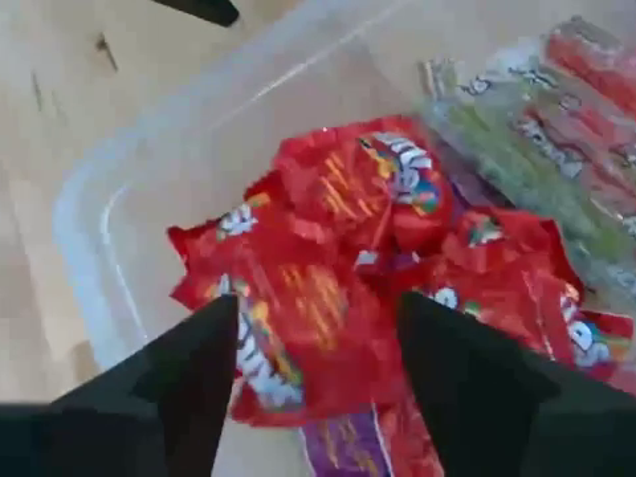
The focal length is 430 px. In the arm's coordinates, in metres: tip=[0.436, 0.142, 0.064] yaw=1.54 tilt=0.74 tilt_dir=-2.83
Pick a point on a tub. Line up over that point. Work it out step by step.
Tub: at (113, 199)
Going straight down, the gripper lands at: (344, 326)
Gap right in the image: about -0.126 m
Gap up in the image: about 0.076 m
Image right, in the arm's axes = (cos(yaw), sin(yaw)) = (cos(1.54), sin(1.54)) = (0.031, 1.000)
Image up, in the arm's axes = (-sin(yaw), cos(yaw)) = (-1.000, 0.031)
Move = gap right * image right + gap up * image up = -0.126 * (0.031, 1.000) + 0.076 * (-1.000, 0.031) = (-0.080, -0.124) m
Goal = tip + move = (0.436, 0.142) + (-0.080, -0.124) = (0.356, 0.018) m
Length of the move = sqrt((-0.080)^2 + (-0.124)^2) = 0.148 m
Lined up to begin with (within 0.02 m)? 0.148 >= 0.02, so no
